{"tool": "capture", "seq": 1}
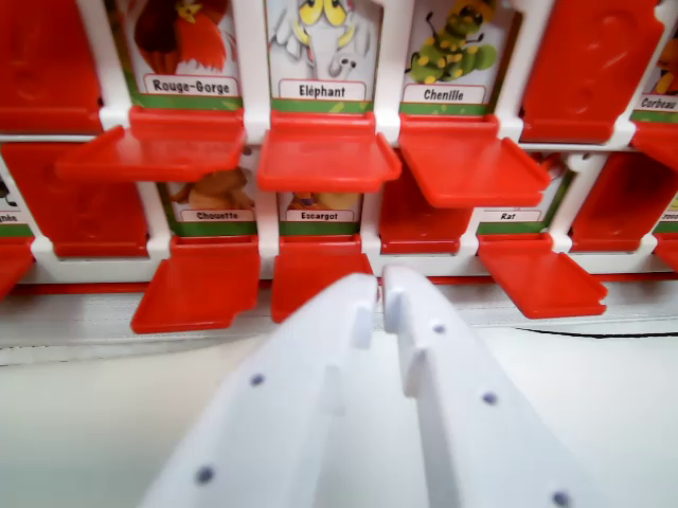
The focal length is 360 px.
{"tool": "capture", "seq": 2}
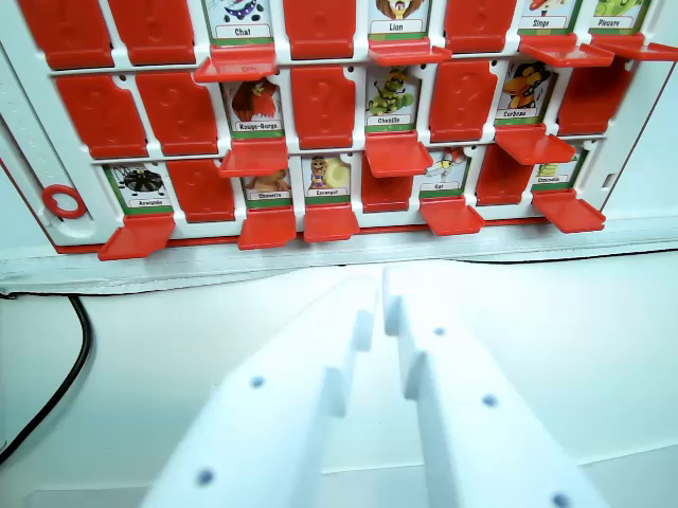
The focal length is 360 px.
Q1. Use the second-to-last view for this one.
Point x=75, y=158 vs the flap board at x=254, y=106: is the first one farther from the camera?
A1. Nope.

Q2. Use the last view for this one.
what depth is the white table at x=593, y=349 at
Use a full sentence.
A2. The image puts the white table at x=593, y=349 at a depth of 24.1 centimetres.

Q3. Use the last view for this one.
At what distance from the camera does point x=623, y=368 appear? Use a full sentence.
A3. Seen from the camera, point x=623, y=368 lies at a depth of 24.1 centimetres.

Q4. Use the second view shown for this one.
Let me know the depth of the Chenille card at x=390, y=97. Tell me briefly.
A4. The Chenille card at x=390, y=97 sits 17.7 centimetres from the camera.

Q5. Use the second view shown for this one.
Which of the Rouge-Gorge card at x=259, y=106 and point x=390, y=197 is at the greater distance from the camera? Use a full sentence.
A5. Of the Rouge-Gorge card at x=259, y=106 and point x=390, y=197, the more remote from the camera is point x=390, y=197.

